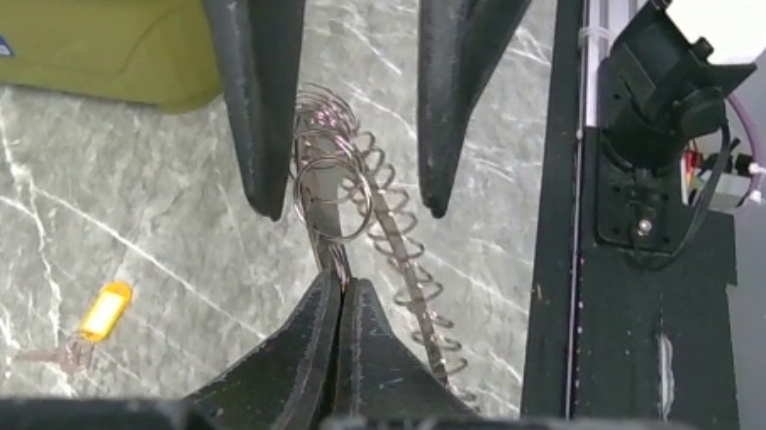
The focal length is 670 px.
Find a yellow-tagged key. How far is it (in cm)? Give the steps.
Pixel: (114, 295)
Opposite edges: (87, 341), (123, 283)
Span in pixels = sqrt((123 - 87)^2 + (341 - 283)^2) = 68 px
Physical span: about 4.8 cm
Depth = focal length * physical span / span in pixels = 670 * 4.8 / 68 = 47.3 cm
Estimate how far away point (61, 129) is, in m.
0.575
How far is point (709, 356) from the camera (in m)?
0.486
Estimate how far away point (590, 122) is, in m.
0.594
